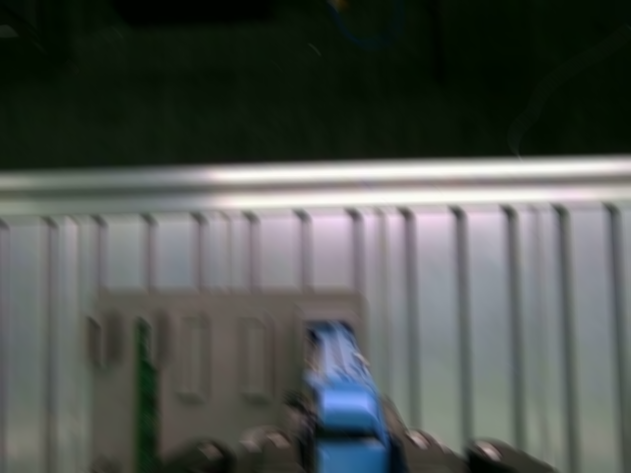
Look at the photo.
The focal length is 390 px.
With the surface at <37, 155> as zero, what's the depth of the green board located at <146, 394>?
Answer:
Around -34.2 inches
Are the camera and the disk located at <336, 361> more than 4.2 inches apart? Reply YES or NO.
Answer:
YES
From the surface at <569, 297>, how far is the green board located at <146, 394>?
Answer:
Around 12.7 inches
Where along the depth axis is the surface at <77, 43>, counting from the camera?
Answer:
Around 45.0 inches
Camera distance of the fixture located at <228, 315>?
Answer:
Around 11.3 inches
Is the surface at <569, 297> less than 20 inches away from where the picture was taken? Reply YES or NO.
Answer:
YES
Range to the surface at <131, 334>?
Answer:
Around 11.3 inches
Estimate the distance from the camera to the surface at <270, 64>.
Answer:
Around 45.1 inches
